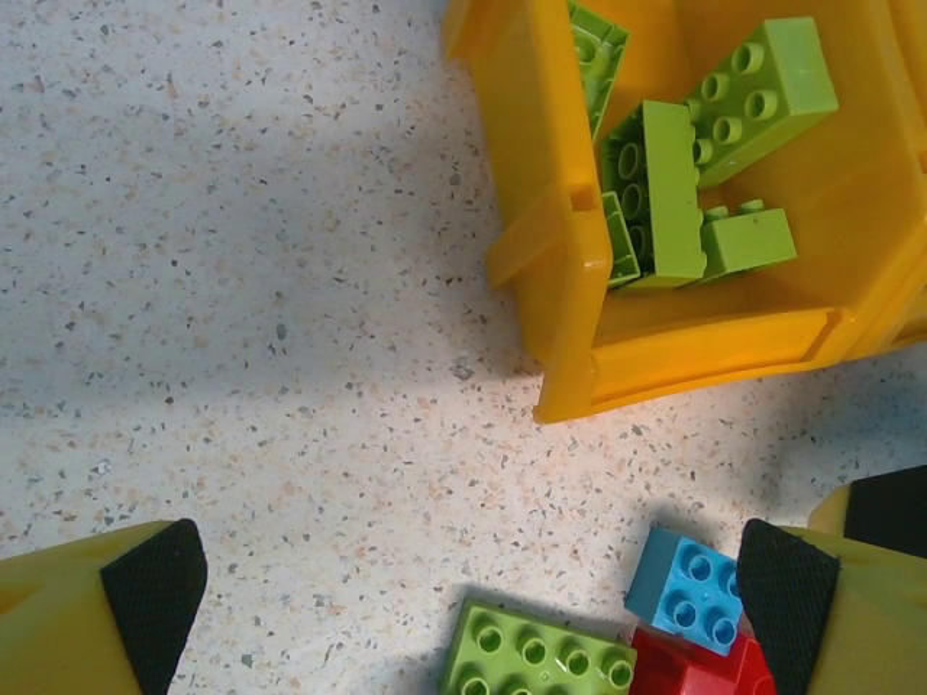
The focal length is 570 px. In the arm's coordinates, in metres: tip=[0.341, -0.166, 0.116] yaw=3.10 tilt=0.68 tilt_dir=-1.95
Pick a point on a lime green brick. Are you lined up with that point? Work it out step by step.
Lime green brick: at (648, 167)
Where the gripper would land if lowered vertically: (392, 494)
Gap right in the picture ~ 0.080 m
Gap up in the picture ~ 0.112 m
Picture right, in the arm's axes = (cos(yaw), sin(yaw)) = (cos(3.10), sin(3.10)) = (-0.999, 0.042)
Picture up, in the arm's axes = (-sin(yaw), cos(yaw)) = (-0.042, -0.999)
Move = gap right * picture right + gap up * picture up = 0.080 * (-0.999, 0.042) + 0.112 * (-0.042, -0.999) = (-0.085, -0.109) m
Target = tip + move = (0.341, -0.166) + (-0.085, -0.109) = (0.256, -0.275) m
Length of the move = sqrt((-0.085)**2 + (-0.109)**2) = 0.138 m
Lined up (within 0.02 m)? 0.138 >= 0.02, so no
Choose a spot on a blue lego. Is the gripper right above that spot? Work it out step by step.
Blue lego: at (684, 592)
Where the gripper would land if lowered vertically: (392, 494)
Gap right in the picture ~ 0.098 m
Gap up in the picture ~ -0.033 m
Picture right, in the arm's axes = (cos(yaw), sin(yaw)) = (cos(3.10), sin(3.10)) = (-0.999, 0.042)
Picture up, in the arm's axes = (-sin(yaw), cos(yaw)) = (-0.042, -0.999)
Move = gap right * picture right + gap up * picture up = 0.098 * (-0.999, 0.042) + (-0.033) * (-0.042, -0.999) = (-0.097, 0.037) m
Target = tip + move = (0.341, -0.166) + (-0.097, 0.037) = (0.244, -0.129) m
Length of the move = sqrt((-0.097)**2 + 0.037**2) = 0.104 m
Lined up (within 0.02 m)? 0.104 >= 0.02, so no
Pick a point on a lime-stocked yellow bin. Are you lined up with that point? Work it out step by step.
Lime-stocked yellow bin: at (848, 181)
Where the gripper would land if lowered vertically: (392, 494)
Gap right in the picture ~ 0.138 m
Gap up in the picture ~ 0.103 m
Picture right, in the arm's axes = (cos(yaw), sin(yaw)) = (cos(3.10), sin(3.10)) = (-0.999, 0.042)
Picture up, in the arm's axes = (-sin(yaw), cos(yaw)) = (-0.042, -0.999)
Move = gap right * picture right + gap up * picture up = 0.138 * (-0.999, 0.042) + 0.103 * (-0.042, -0.999) = (-0.142, -0.097) m
Target = tip + move = (0.341, -0.166) + (-0.142, -0.097) = (0.199, -0.263) m
Length of the move = sqrt((-0.142)**2 + (-0.097)**2) = 0.172 m
Lined up (within 0.02 m)? 0.172 >= 0.02, so no
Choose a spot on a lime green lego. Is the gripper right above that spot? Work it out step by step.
Lime green lego: at (771, 90)
Where the gripper would land if lowered vertically: (392, 494)
Gap right in the picture ~ 0.106 m
Gap up in the picture ~ 0.127 m
Picture right, in the arm's axes = (cos(yaw), sin(yaw)) = (cos(3.10), sin(3.10)) = (-0.999, 0.042)
Picture up, in the arm's axes = (-sin(yaw), cos(yaw)) = (-0.042, -0.999)
Move = gap right * picture right + gap up * picture up = 0.106 * (-0.999, 0.042) + 0.127 * (-0.042, -0.999) = (-0.111, -0.122) m
Target = tip + move = (0.341, -0.166) + (-0.111, -0.122) = (0.230, -0.288) m
Length of the move = sqrt((-0.111)**2 + (-0.122)**2) = 0.165 m
Lined up (within 0.02 m)? 0.165 >= 0.02, so no
